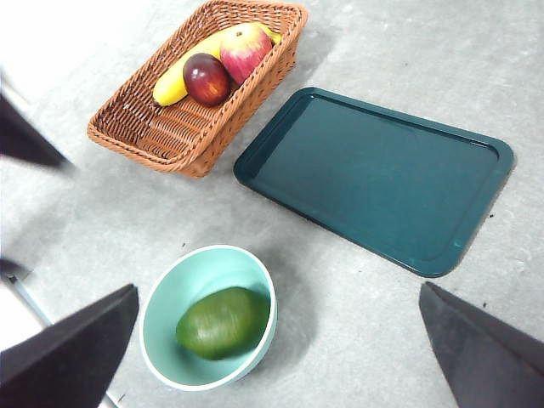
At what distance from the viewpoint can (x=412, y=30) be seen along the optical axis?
51.8 cm

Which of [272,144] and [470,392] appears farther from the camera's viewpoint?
[272,144]

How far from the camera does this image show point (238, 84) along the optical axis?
0.512m

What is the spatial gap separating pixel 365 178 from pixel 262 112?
18.5cm

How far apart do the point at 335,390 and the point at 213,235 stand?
0.667ft

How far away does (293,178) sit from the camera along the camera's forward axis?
17.14 inches

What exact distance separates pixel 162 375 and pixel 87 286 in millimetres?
207

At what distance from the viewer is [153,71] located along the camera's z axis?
54.4cm

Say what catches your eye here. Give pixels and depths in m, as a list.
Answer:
- pale teal ceramic bowl (256, 290): 0.352 m
- dark green oval avocado (223, 321): 0.308 m

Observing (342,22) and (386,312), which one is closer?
(386,312)

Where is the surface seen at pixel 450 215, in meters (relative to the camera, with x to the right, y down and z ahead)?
(0.160, 0.012, 0.357)

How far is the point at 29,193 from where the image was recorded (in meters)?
0.568

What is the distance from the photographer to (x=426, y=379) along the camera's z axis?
0.295 m

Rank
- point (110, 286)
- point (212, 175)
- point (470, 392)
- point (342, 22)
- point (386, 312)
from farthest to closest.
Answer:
point (342, 22) → point (212, 175) → point (110, 286) → point (386, 312) → point (470, 392)

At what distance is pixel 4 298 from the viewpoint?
467 millimetres

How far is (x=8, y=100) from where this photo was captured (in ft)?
0.601

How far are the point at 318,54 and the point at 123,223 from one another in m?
0.352

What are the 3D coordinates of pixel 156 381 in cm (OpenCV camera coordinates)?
(-11.3, 16.6, 35.7)
